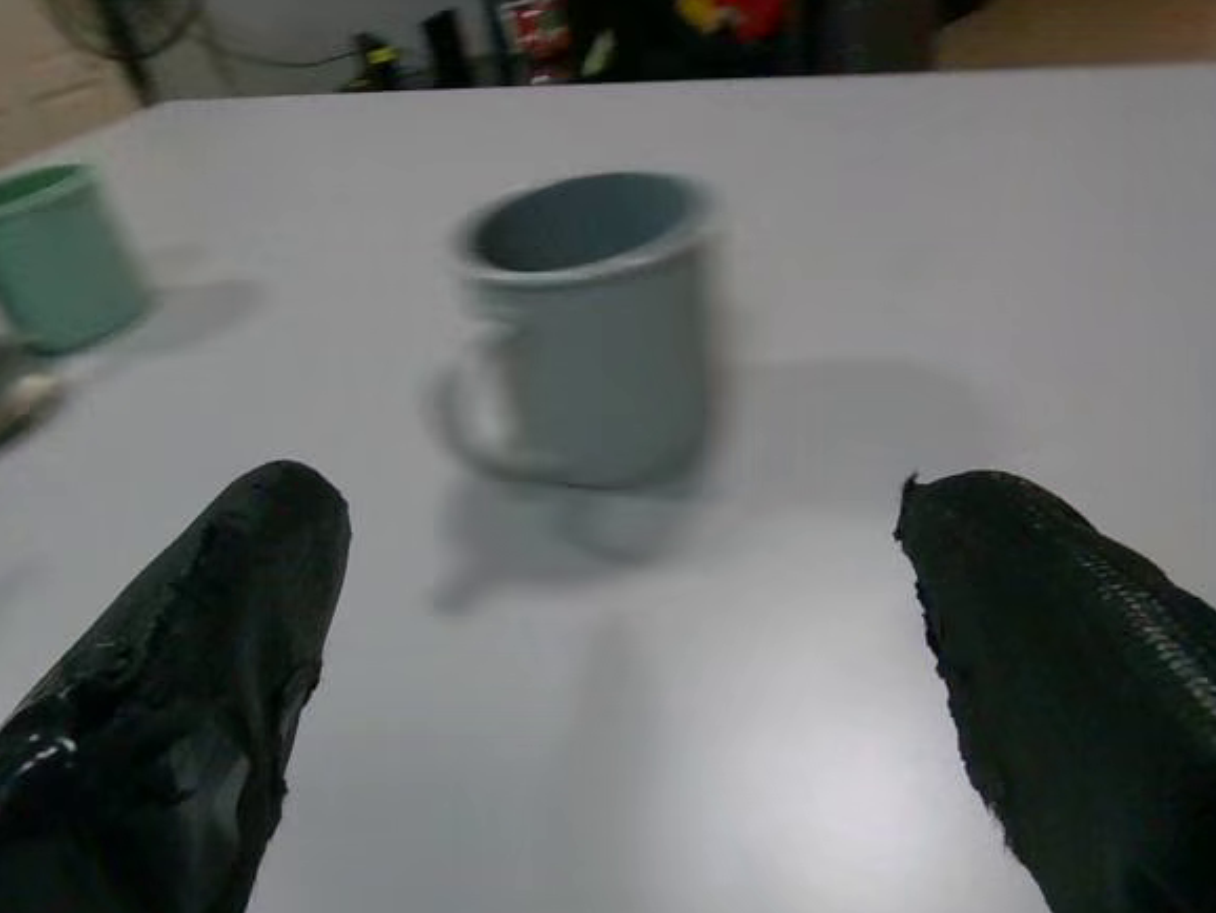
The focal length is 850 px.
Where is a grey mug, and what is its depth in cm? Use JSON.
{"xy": [590, 322], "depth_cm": 24.0}
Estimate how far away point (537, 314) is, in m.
0.239
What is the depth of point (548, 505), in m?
0.281
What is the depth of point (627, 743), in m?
0.207
